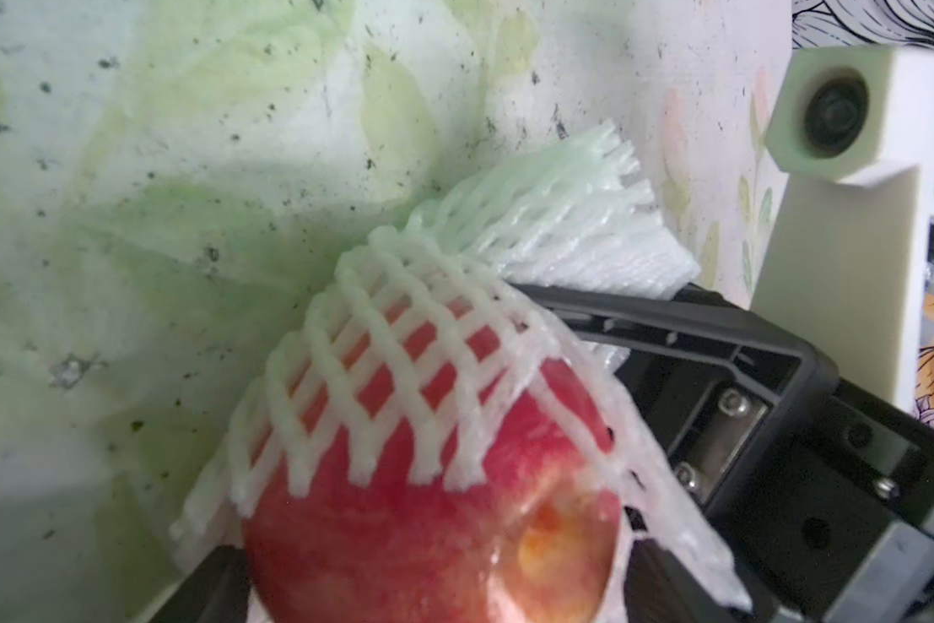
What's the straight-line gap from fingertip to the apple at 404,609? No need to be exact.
That's about 2 centimeters.

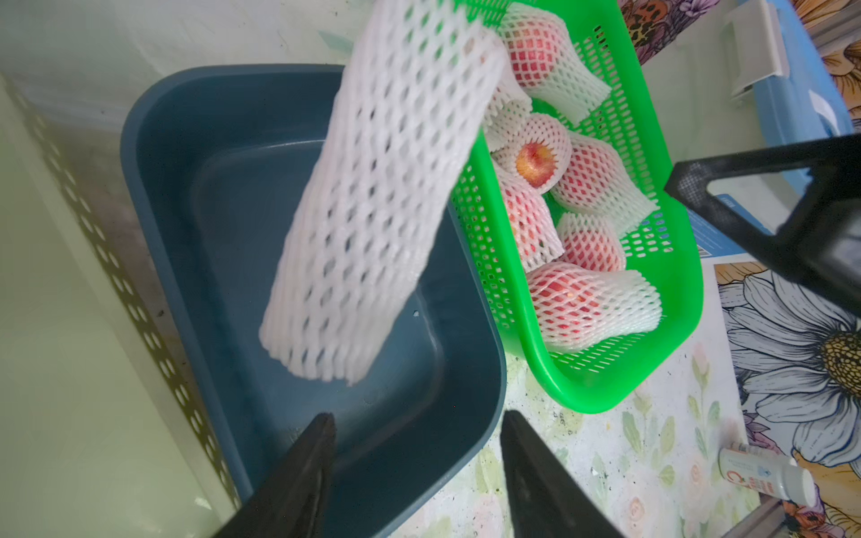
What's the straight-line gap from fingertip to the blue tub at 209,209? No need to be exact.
That's about 19 centimeters.

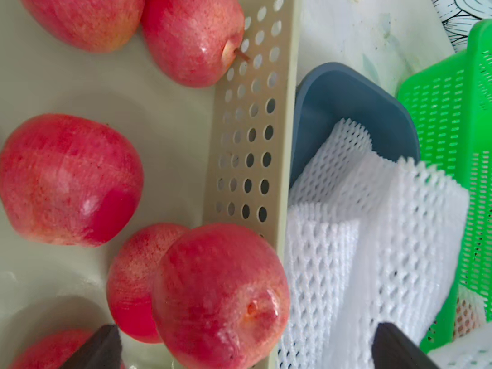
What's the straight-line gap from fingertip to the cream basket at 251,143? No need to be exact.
That's about 12 centimeters.

